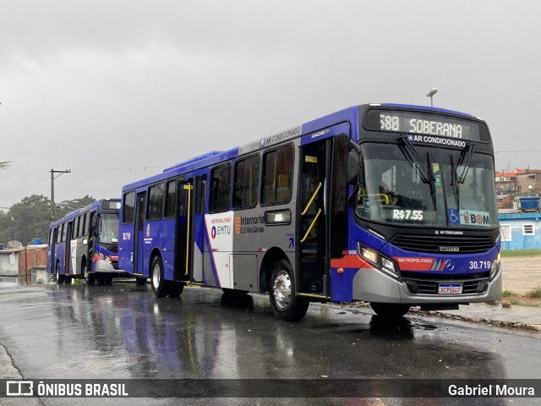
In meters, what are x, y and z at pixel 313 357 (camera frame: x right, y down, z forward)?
(0.53, 1.91, 6.95)

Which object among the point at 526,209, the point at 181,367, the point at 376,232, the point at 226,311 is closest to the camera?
the point at 181,367

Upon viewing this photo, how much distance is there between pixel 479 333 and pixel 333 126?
391cm

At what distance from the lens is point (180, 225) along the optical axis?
45.8ft

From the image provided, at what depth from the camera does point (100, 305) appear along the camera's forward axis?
1395 centimetres

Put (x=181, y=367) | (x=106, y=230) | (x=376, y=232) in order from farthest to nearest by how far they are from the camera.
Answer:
(x=106, y=230) → (x=376, y=232) → (x=181, y=367)

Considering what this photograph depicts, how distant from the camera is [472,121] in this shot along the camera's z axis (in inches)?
355

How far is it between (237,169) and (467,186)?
15.8ft

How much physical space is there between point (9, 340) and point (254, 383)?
16.9 feet

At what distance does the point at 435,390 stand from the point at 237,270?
640 cm

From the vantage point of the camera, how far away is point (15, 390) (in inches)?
227

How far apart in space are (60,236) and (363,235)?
86.5 ft

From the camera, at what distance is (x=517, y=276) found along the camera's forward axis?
63.9 ft

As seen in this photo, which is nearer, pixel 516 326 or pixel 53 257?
pixel 516 326

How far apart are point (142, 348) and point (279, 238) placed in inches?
124

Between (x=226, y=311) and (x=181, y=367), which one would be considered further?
(x=226, y=311)

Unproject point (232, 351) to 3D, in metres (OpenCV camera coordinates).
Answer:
(-0.51, 1.95, 7.41)

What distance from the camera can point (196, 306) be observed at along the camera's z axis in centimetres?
1303

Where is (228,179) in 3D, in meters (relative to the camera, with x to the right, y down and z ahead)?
(-0.89, -0.49, 11.95)

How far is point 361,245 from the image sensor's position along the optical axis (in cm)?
800

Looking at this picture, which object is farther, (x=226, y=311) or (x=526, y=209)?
(x=526, y=209)

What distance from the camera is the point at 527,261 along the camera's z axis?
28922 mm

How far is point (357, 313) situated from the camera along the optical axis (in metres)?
11.3
